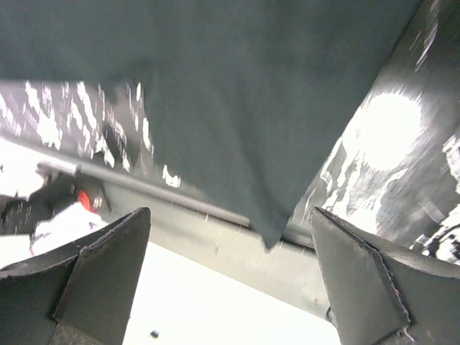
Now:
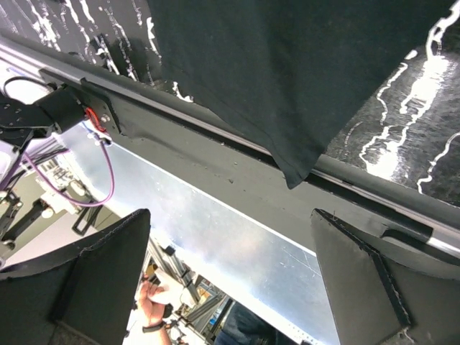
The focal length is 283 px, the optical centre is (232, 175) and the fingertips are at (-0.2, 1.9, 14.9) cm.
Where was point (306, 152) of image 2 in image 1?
[277, 216]
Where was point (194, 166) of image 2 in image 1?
[182, 240]
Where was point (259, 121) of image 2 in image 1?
[237, 194]
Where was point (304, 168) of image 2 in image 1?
[277, 230]
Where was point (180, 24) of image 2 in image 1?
[170, 125]
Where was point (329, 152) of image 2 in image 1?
[295, 215]
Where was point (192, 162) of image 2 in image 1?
[180, 236]
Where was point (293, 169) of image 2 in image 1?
[269, 230]
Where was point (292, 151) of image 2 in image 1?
[267, 216]
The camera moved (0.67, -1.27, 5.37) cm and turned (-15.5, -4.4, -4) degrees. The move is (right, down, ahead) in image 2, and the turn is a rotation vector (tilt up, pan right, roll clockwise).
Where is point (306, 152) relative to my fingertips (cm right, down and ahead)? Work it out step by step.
Same point in image 1: (277, 216)
Lens distortion: small
Corrected for the turn = (277, 216) rotated by (15.5, 4.4, 4) degrees = (299, 143)
Disparity in y = 143 - 152 = -9 px, too small to triangulate
Depth by eye ~ 25.6 cm
Right of the camera = (x - centre x) * depth / focal length = (306 - 232) * 25.6 / 283 = 6.7 cm
Down from the camera = (y - centre y) * depth / focal length = (152 - 175) * 25.6 / 283 = -2.1 cm
Offset = (right, down, depth) - fingertips = (6.7, -2.1, 25.6) - (-0.2, 1.9, 14.9) = (6.9, -4.0, 10.7) cm
Between the fingers? no
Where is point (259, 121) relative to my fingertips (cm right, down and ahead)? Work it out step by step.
Same point in image 1: (237, 194)
Lens distortion: small
Corrected for the turn = (237, 194) rotated by (15.5, 4.4, 4) degrees = (261, 118)
Disparity in y = 118 - 121 = -3 px, too small to triangulate
Depth by eye ~ 27.2 cm
Right of the camera = (x - centre x) * depth / focal length = (259 - 232) * 27.2 / 283 = 2.6 cm
Down from the camera = (y - centre y) * depth / focal length = (121 - 175) * 27.2 / 283 = -5.2 cm
Offset = (right, down, depth) - fingertips = (2.6, -5.2, 27.2) - (-0.2, 1.9, 14.9) = (2.8, -7.1, 12.3) cm
Between the fingers? no
